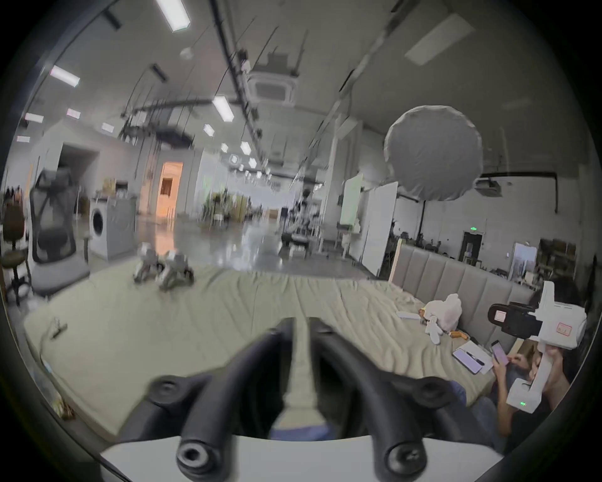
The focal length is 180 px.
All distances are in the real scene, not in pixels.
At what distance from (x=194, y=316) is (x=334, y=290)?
812mm

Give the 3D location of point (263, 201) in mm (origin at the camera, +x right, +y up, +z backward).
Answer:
(-1626, 1703, -7438)

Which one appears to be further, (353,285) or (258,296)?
(353,285)

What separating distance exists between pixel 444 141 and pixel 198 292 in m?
1.825

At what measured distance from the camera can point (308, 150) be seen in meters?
7.295

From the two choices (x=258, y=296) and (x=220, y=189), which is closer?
(x=258, y=296)

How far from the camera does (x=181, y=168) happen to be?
18.440 feet

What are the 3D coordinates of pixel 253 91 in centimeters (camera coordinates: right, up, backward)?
(-94.1, 295.6, -260.4)

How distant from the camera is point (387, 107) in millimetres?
4226

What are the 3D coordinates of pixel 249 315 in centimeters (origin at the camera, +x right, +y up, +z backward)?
(-20.9, -30.0, -65.9)

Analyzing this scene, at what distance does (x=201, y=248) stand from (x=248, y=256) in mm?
984

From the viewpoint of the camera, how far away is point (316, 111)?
18.054 feet

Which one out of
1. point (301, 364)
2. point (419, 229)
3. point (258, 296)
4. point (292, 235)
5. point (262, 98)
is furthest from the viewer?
point (292, 235)

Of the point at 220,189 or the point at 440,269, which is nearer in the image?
the point at 440,269

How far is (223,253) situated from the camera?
10.329 ft

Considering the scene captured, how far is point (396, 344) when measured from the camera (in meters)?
0.585

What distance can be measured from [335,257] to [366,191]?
1.817 m

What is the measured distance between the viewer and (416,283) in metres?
1.090

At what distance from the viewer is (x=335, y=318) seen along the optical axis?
30.05 inches

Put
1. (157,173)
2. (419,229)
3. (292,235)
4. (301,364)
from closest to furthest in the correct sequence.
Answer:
(301,364)
(419,229)
(292,235)
(157,173)

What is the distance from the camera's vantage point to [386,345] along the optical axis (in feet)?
1.896

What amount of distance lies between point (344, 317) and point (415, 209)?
33.637 ft

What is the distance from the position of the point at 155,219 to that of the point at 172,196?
51.96 inches
